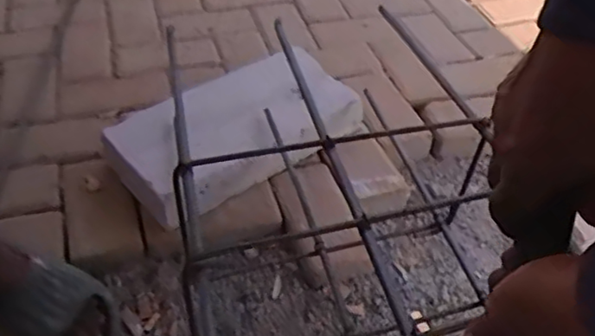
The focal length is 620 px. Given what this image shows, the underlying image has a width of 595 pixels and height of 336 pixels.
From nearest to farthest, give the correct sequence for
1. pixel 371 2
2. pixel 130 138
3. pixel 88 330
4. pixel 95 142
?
pixel 88 330 → pixel 130 138 → pixel 95 142 → pixel 371 2

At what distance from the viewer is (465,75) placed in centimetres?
128.1

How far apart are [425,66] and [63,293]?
2.712 feet

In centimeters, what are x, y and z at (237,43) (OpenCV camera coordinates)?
(-12.9, -26.6, 133.4)

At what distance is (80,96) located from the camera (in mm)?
1167

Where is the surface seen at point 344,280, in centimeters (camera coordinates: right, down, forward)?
(7.0, 16.6, 92.2)

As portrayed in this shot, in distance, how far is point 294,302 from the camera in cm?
89.9

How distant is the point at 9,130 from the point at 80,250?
0.302m

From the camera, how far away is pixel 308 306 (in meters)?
0.898

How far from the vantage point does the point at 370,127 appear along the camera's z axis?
112.0 cm

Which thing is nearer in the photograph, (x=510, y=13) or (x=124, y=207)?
(x=124, y=207)

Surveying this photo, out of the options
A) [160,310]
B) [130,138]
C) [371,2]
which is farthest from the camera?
[371,2]

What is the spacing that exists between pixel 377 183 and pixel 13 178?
58.6 centimetres

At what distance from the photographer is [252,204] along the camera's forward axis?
97.2cm

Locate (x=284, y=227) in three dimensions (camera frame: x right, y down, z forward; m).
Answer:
(-0.021, 0.091, 0.962)

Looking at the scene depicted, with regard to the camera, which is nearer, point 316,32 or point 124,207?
point 124,207

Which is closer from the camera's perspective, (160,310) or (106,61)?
(160,310)

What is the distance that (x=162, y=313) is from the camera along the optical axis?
0.876 meters

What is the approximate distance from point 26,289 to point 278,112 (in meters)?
0.479

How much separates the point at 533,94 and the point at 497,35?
1.184 m

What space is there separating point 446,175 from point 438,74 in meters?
0.250

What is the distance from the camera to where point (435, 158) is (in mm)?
1135

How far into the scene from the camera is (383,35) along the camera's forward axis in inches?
52.29
